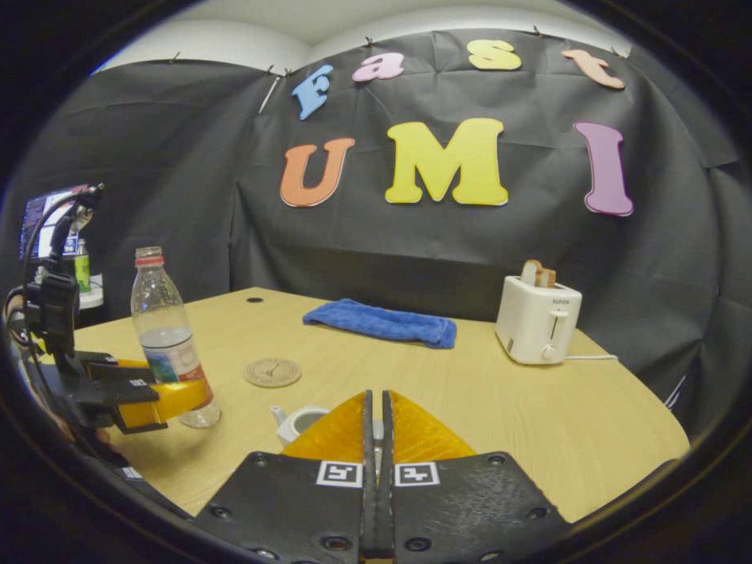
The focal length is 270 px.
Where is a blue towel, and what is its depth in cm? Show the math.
Position in the image: (390, 324)
Opposite edges: (315, 309), (455, 336)
Span in pixels = √((455 - 315)² + (336 - 309)²) = 143 px
Real span ≈ 33.3 cm
Depth = focal length × real span / span in pixels = 270 × 33.3 / 143 = 62.9 cm
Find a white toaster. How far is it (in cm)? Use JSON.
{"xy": [537, 315], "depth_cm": 37.8}
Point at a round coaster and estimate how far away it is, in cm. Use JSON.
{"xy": [272, 373], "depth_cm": 35.5}
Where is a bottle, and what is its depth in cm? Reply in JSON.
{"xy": [157, 307], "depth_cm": 17.5}
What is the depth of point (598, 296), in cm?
48.6
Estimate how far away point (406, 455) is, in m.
0.081
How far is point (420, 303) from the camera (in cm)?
73.1
